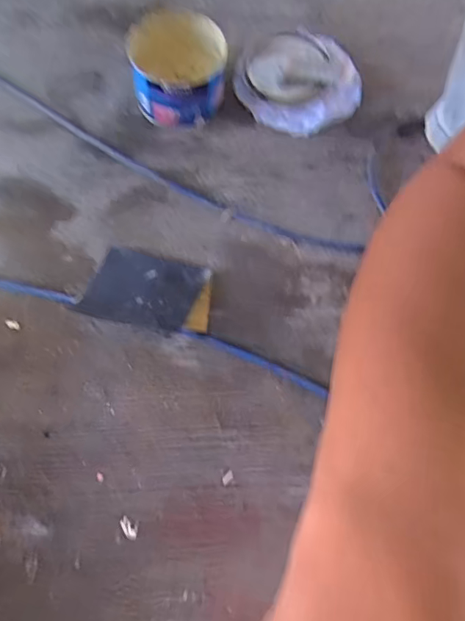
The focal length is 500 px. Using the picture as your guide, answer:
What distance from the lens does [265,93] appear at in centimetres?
78.0

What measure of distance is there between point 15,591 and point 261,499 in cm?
27.9

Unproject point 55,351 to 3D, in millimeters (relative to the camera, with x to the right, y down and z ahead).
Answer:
(-220, 52, 606)

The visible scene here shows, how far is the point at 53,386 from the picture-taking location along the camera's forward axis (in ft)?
1.931

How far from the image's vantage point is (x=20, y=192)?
0.699 m

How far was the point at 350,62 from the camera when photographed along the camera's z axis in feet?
2.602

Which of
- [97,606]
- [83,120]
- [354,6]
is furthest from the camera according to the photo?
[354,6]

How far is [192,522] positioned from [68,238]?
399 mm

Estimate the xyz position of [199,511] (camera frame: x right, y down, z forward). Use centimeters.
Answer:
(-3.7, 22.3, 54.0)

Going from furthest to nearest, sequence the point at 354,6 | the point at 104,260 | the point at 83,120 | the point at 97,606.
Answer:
the point at 354,6
the point at 83,120
the point at 104,260
the point at 97,606

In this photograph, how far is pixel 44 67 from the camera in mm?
785

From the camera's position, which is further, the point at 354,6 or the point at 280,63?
the point at 354,6

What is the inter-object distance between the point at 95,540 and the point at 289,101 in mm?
663

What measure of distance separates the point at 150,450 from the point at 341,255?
1.168 ft

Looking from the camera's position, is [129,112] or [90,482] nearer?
[90,482]

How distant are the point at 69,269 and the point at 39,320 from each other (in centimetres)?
7.8

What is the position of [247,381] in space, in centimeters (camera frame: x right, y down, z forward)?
(1.7, 8.6, 59.6)

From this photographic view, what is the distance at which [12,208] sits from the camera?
2.264 feet

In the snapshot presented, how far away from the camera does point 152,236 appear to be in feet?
2.227

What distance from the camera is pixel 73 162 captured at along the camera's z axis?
715 mm

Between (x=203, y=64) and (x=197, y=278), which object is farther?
(x=203, y=64)

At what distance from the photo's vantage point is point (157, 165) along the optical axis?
722 mm

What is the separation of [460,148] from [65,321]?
0.498 metres
